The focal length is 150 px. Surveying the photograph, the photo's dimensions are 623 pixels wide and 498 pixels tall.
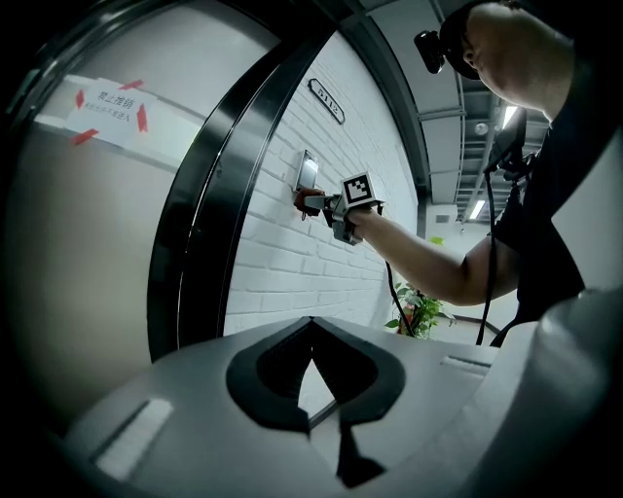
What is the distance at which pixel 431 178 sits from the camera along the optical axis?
244.8cm

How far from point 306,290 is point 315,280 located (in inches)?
2.24

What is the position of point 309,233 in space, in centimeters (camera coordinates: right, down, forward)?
(-1.1, -4.8, 50.7)

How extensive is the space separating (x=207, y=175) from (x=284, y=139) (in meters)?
0.28

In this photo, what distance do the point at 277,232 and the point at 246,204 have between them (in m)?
0.12

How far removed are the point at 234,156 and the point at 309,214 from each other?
24.3 centimetres

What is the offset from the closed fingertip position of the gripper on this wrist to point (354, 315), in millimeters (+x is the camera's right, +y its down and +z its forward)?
(261, 379, 751)

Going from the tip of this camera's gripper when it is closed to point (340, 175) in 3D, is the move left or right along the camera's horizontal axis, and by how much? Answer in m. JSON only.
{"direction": "right", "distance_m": 0.119}

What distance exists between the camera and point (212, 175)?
24.1 cm

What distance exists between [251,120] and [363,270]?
0.89m

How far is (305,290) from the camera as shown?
0.52 meters

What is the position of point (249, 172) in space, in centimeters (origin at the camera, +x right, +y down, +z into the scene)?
(-14.2, -17.0, 29.8)

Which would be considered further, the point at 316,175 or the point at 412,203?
the point at 412,203

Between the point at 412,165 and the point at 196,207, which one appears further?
the point at 412,165

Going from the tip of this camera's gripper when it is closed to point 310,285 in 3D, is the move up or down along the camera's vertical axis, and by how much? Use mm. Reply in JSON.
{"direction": "down", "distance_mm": 88}

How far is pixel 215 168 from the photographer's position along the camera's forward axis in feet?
0.80

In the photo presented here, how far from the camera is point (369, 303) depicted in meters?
1.03

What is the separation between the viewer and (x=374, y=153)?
3.076 ft

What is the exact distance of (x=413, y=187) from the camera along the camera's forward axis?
7.442 feet

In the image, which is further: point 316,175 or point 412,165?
point 412,165

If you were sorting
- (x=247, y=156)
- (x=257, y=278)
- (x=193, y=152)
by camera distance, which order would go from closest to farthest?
(x=193, y=152) < (x=247, y=156) < (x=257, y=278)

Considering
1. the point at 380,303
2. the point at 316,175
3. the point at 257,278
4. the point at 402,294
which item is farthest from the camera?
the point at 380,303

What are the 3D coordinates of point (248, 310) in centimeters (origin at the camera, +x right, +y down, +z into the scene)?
(-17.2, 17.2, 36.1)

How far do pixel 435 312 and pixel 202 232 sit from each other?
173.4 centimetres

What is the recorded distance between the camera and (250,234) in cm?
35.5

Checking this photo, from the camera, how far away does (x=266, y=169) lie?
0.37m

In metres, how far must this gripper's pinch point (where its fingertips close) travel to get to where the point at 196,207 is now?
0.28
